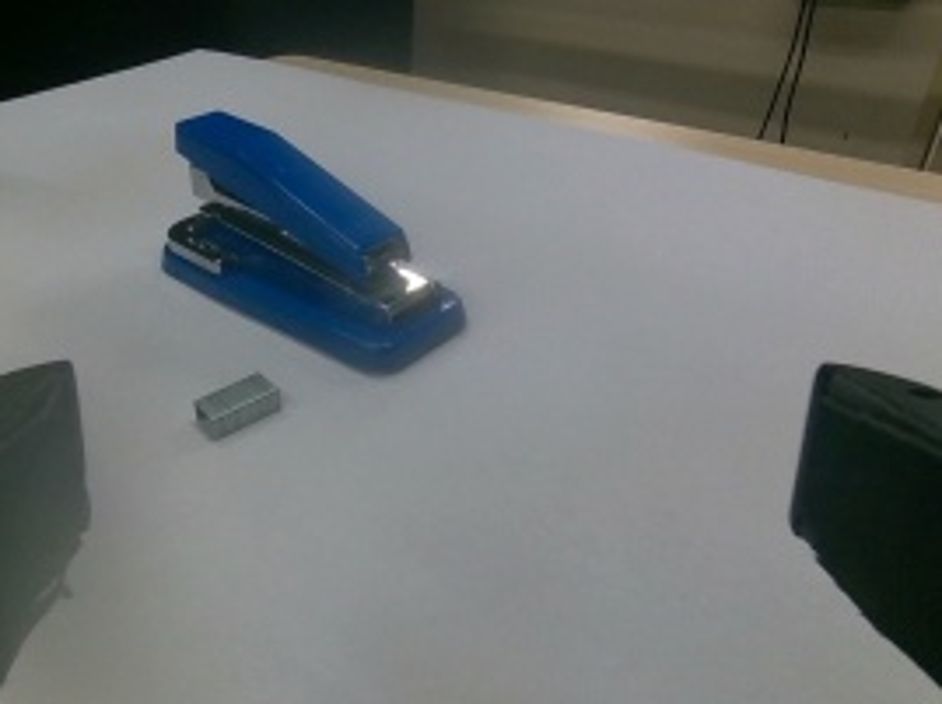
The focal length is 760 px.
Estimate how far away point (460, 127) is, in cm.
46.7
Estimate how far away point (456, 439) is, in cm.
22.5
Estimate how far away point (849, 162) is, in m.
0.448
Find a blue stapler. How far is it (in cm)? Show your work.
Location: (288, 246)
Endpoints: (270, 325), (341, 184)
Size in pixels = sqrt((341 - 270)^2 + (325 - 184)^2) = 158 px
Physical size: about 5.7 cm
Depth = focal length * physical size / size in pixels = 760 * 5.7 / 158 = 27.4 cm
